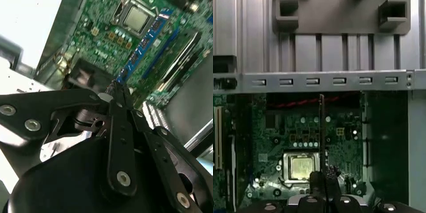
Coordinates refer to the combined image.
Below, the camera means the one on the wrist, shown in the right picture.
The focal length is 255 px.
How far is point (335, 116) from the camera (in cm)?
36.8
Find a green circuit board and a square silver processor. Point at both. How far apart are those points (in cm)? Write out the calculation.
Green circuit board: pixel (350, 137), depth ≈ 36.9 cm
Square silver processor: pixel (300, 166), depth ≈ 36.1 cm
Offset in the image plane ≈ 8.2 cm
Depth offset = 36.9 - 36.1 = 0.8 cm
Distance = √(offset in the image plane² + depth offset²) = √(8.2² + 0.8²) = 8.2 cm
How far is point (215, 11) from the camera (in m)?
0.379
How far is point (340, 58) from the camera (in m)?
0.382
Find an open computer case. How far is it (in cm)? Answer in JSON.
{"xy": [295, 81], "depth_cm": 21.0}
